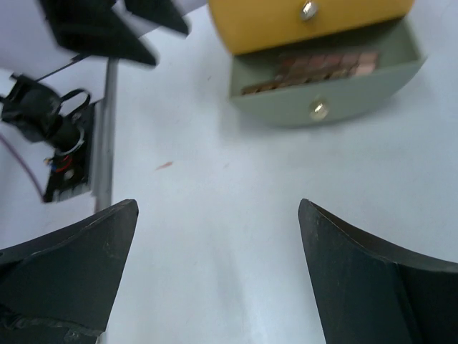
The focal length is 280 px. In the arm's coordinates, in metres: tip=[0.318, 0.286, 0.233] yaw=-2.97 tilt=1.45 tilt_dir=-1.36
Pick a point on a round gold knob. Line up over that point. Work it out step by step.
Round gold knob: at (318, 107)
Going straight down, the gripper lands at: (277, 283)
Error right in the image ≈ 0.077 m
Error up in the image ≈ 0.185 m
Image right, in the arm's axes = (cos(yaw), sin(yaw)) = (cos(-2.97), sin(-2.97)) = (-0.985, -0.171)
Image up, in the arm's axes = (-sin(yaw), cos(yaw)) = (0.171, -0.985)
Move = error right * image right + error up * image up = 0.077 * (-0.985, -0.171) + 0.185 * (0.171, -0.985) = (-0.044, -0.195) m
Target = tip + move = (0.318, 0.286) + (-0.044, -0.195) = (0.274, 0.091) m
Distance to move = sqrt((-0.044)^2 + (-0.195)^2) = 0.200 m
Lined up before moving (within 0.02 m)? 0.200 >= 0.02, so no
